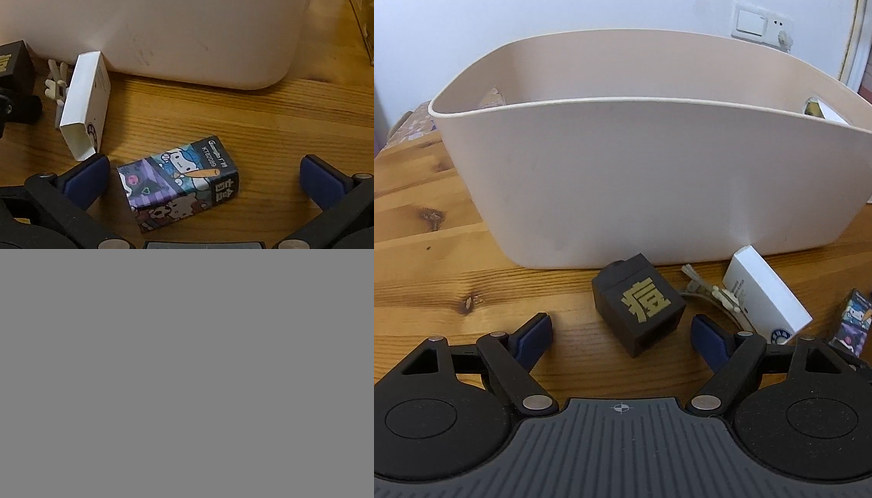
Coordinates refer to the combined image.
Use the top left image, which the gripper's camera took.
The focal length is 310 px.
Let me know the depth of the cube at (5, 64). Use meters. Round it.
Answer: Roughly 0.17 m.
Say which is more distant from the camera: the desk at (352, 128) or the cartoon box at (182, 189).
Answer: The desk.
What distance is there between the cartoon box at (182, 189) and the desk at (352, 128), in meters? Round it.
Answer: Roughly 0.12 m.
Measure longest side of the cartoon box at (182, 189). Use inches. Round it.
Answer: Roughly 2 in.
